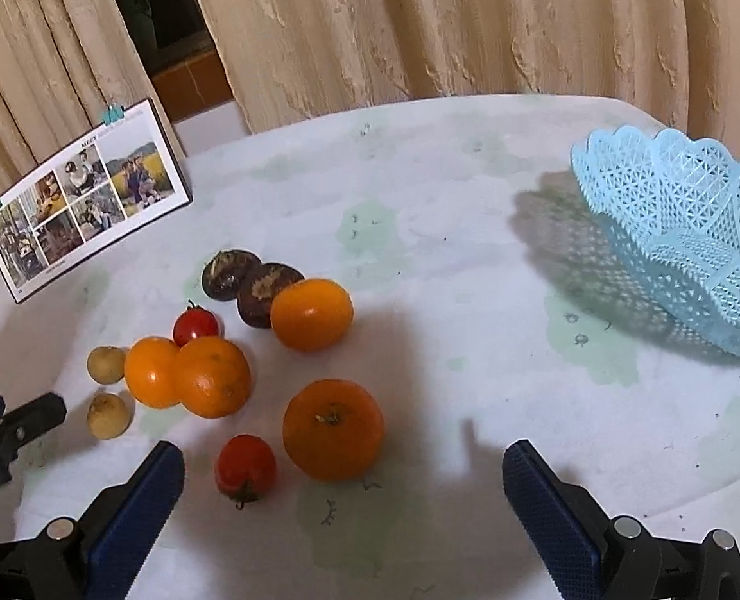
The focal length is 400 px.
Distance of the spot at pixel [423, 397] from the lens in centimetres? Reply in plain English.
Answer: 16.8 cm from the camera.
what depth is the spot at pixel [248, 288] at
In centimetres, please. Reply in plain English.
Answer: It's about 22.3 cm away.
How distant is the spot at pixel [55, 95] from the spot at pixel [423, 397] in centimetres? Reply in plain English.
Answer: They're about 81.1 cm apart.
So how far away from us is the spot at pixel [285, 572] in this picture in centimetres? Reply in plain English.
Answer: I'd say 12.0 cm.
Is the spot at pixel [387, 337] nearer the camera than the spot at pixel [130, 182], or is it the reverse? Reply in plain English.
Answer: The spot at pixel [387, 337] is nearer the lens.
